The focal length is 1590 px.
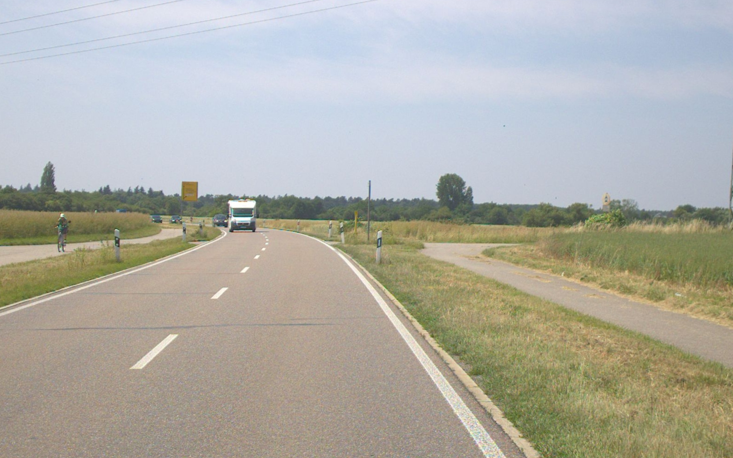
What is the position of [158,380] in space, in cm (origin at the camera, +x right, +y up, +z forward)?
(-183, -132, 1395)

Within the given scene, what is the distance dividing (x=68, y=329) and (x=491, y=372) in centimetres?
685

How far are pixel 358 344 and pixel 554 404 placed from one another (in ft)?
19.5

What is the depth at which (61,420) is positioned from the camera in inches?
449

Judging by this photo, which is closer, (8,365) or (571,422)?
(571,422)

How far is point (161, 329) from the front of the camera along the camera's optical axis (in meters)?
19.8

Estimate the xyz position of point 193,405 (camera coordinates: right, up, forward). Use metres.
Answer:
(-1.34, -1.35, 12.32)

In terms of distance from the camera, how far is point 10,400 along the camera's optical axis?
12.6 meters

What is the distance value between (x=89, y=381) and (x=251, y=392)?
1768 mm

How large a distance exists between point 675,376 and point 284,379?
3590 millimetres

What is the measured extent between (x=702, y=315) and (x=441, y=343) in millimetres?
11018

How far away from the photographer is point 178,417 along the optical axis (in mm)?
11606

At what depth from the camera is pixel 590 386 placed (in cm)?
1304

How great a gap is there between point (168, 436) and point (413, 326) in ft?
32.9

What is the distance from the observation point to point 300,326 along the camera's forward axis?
20022mm

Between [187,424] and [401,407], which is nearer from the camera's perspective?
[187,424]

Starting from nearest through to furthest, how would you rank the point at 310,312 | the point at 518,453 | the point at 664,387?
the point at 518,453, the point at 664,387, the point at 310,312

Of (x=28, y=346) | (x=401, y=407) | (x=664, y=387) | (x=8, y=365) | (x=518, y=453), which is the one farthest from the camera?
(x=28, y=346)

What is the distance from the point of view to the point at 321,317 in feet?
72.2

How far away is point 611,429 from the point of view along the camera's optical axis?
10.4m

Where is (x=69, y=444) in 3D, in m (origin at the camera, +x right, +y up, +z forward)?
(-1.91, -1.38, 10.23)

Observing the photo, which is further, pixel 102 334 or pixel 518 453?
pixel 102 334

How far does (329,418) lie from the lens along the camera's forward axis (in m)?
11.5
